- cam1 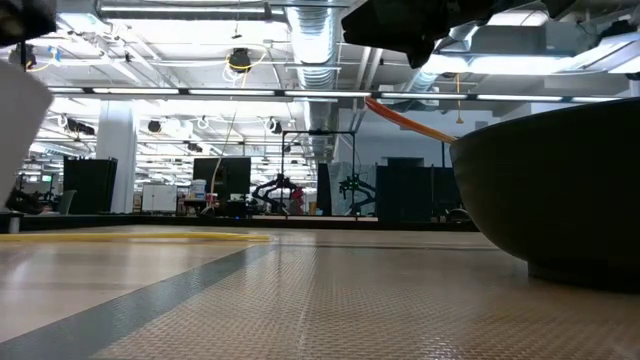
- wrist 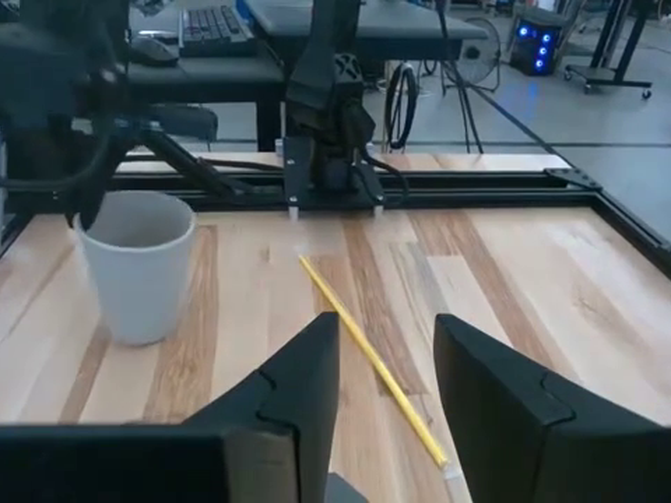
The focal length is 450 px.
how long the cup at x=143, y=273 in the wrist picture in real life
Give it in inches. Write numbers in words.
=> Five inches.
